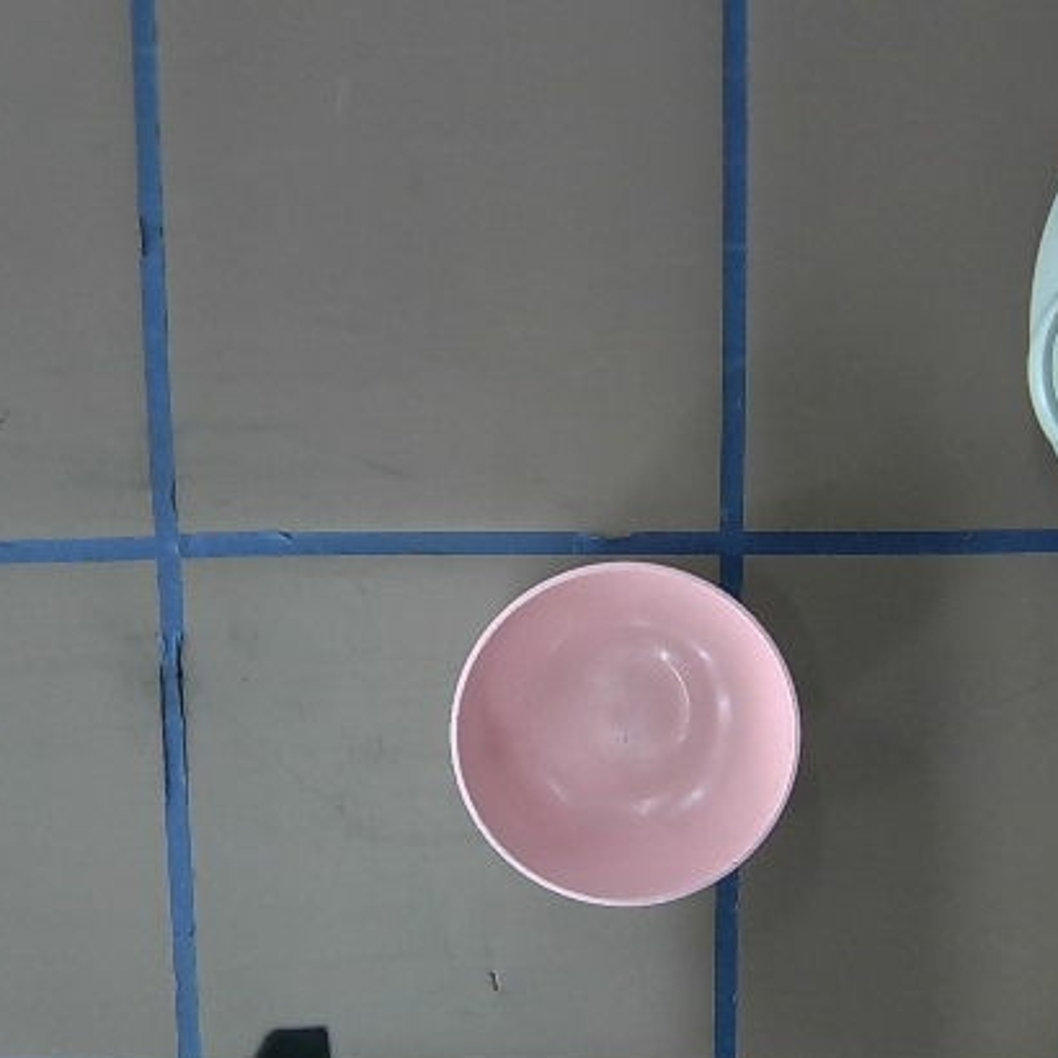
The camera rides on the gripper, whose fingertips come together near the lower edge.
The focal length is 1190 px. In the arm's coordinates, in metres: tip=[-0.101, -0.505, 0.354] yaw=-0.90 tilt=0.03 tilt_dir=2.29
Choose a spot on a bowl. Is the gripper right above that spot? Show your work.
Bowl: pixel (625, 716)
Where the gripper would land: (648, 672)
Offset right in the image ≈ -0.010 m
Offset up in the image ≈ -0.019 m
Image right, in the arm's axes = (cos(yaw), sin(yaw)) = (cos(-0.90), sin(-0.90)) = (0.622, -0.783)
Image up, in the arm's axes = (-sin(yaw), cos(yaw)) = (0.783, 0.622)
Move = offset right · image right + offset up · image up = -0.010 · (0.622, -0.783) + (-0.019) · (0.783, 0.622) = (-0.021, -0.004) m
New position = tip + move = (-0.101, -0.505) + (-0.021, -0.004) = (-0.122, -0.509) m
Length of the move = √((-0.021)² + (-0.004)²) = 0.021 m
Lined up (within 0.02 m)? 0.021 ≥ 0.02, so no
